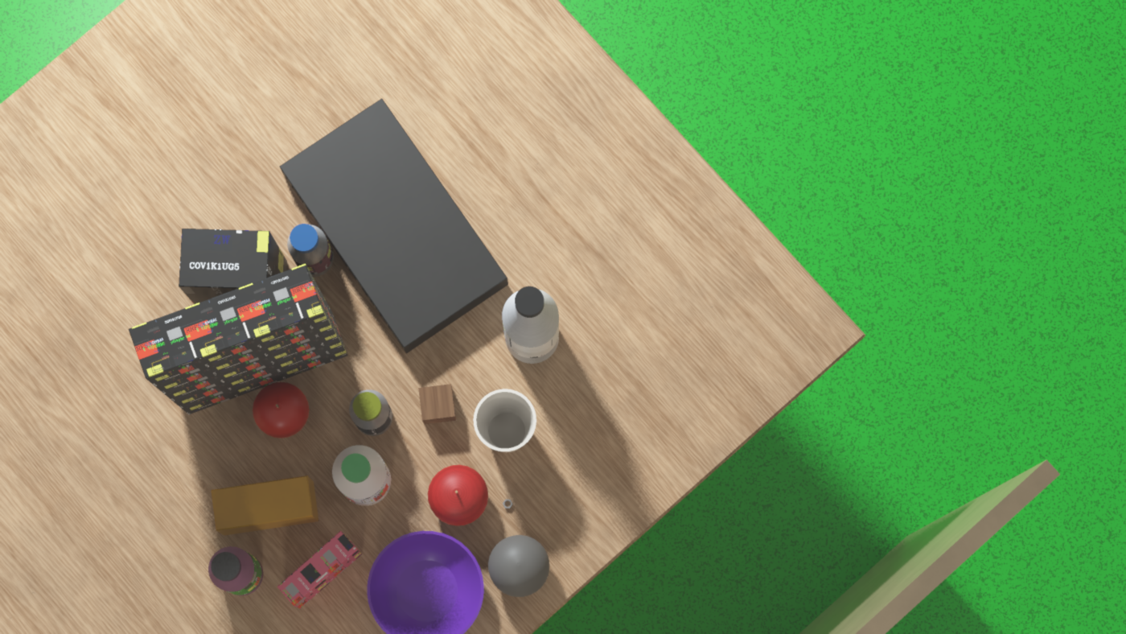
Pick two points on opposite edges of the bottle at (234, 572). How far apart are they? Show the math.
True span: about 4.6 cm
Edge pixels: (226, 590), (245, 551)
Span in the image = sqrt((245 - 226)^2 + (590 - 551)^2) = 43 px
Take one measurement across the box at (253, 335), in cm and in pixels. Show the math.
True span: about 19.4 cm
Edge pixels: (145, 376), (329, 308)
Span in the image = sqrt((329 - 145)^2 + (376 - 308)^2) = 196 px
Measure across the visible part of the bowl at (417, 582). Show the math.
True span: about 12.4 cm
Edge pixels: (367, 582), (482, 582)
Span in the image = 482 - 367 = 115 px
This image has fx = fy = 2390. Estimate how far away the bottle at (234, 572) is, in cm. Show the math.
Distance = focal length * true span / span in the image = 2390 * 4.6 / 43 = 255.7 cm
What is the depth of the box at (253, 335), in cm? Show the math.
Distance = focal length * true span / span in the image = 2390 * 19.4 / 196 = 236.6 cm
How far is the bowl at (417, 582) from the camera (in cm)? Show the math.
Distance = focal length * true span / span in the image = 2390 * 12.4 / 115 = 257.7 cm
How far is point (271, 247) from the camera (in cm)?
253.3
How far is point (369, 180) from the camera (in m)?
2.65
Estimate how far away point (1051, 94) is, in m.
3.54
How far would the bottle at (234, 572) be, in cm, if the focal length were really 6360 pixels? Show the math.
Distance = focal length * true span / span in the image = 6360 * 4.6 / 43 = 680.4 cm
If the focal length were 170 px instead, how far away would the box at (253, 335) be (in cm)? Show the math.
Distance = focal length * true span / span in the image = 170 * 19.4 / 196 = 16.8 cm
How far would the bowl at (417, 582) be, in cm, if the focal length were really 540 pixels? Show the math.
Distance = focal length * true span / span in the image = 540 * 12.4 / 115 = 58.2 cm
